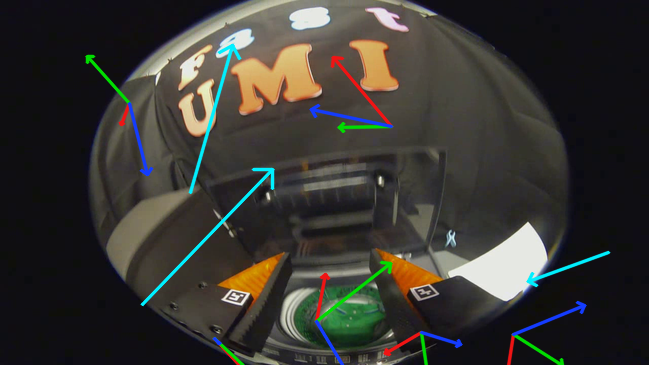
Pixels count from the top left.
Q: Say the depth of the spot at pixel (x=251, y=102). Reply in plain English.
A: Somewhere near 22.3 inches.
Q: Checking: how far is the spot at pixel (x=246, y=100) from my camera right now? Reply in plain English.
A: Its depth is about 22.0 inches.
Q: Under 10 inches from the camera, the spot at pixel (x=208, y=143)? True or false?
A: False
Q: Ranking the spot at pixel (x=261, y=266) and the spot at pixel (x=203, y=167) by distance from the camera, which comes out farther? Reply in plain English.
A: Probably the spot at pixel (x=203, y=167).
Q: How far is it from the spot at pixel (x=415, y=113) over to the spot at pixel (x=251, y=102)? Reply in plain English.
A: I get 27.9 inches.
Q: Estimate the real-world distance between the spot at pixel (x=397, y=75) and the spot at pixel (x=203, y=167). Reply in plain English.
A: They're about 46.4 inches apart.
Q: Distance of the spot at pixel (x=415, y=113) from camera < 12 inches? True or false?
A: False
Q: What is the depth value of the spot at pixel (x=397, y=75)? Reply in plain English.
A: Looks like 18.8 inches.
